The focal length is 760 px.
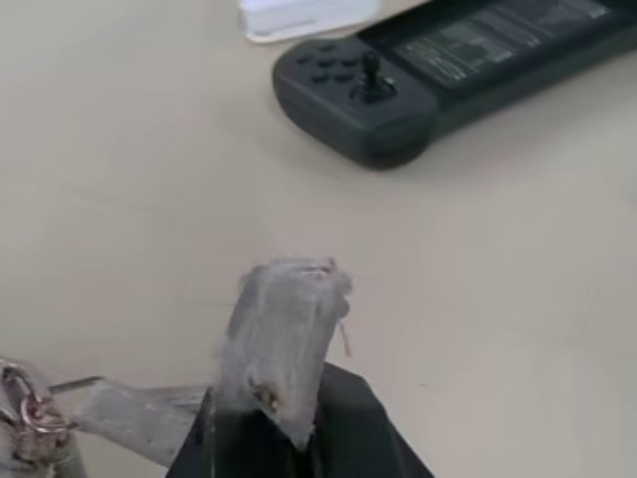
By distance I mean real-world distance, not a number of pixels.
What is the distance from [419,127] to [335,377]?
0.882 feet

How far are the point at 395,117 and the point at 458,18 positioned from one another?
0.088 m

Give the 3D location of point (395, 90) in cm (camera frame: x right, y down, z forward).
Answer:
(3.4, -6.6, 35.4)

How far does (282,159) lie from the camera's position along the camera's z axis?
1.274ft

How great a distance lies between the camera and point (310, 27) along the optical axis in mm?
474

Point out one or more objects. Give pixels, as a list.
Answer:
- zipper ring (29, 412)

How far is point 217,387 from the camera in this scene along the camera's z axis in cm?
7.7

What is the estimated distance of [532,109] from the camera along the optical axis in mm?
380

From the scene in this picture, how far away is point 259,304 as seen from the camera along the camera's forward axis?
0.265 ft

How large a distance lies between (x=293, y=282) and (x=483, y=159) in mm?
289

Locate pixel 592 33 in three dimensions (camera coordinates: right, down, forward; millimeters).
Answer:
(125, -94, 374)

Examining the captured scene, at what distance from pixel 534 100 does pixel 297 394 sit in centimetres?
34.1

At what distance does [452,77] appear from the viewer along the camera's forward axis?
1.184 feet

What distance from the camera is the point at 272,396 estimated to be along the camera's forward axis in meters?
0.074

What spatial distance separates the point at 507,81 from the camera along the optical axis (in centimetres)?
35.5
